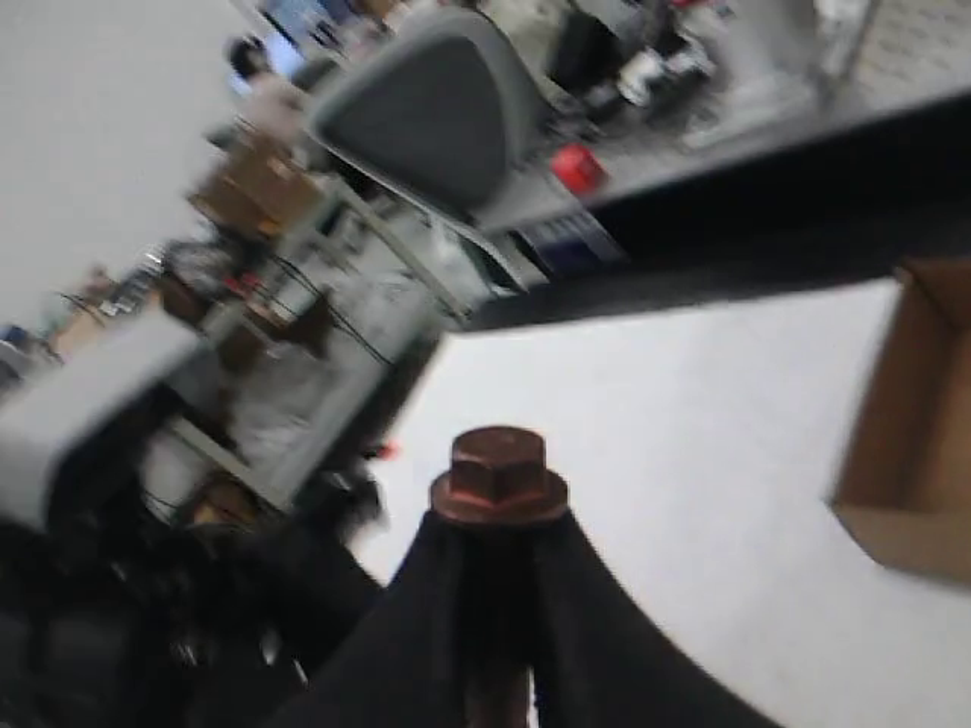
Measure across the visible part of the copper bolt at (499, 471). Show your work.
Actual span: about 1.3 cm
Edge pixels: (499, 426), (499, 525)
Apparent span = 525 - 426 = 99 px
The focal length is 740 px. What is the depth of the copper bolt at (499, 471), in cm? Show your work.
Depth = focal length * actual span / apparent span = 740 * 1.3 / 99 = 9.7 cm
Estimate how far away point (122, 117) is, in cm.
240.5
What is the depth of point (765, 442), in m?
0.378
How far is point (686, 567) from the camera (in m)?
0.358
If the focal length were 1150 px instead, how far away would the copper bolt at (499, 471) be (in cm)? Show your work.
Depth = focal length * actual span / apparent span = 1150 * 1.3 / 99 = 15.1 cm
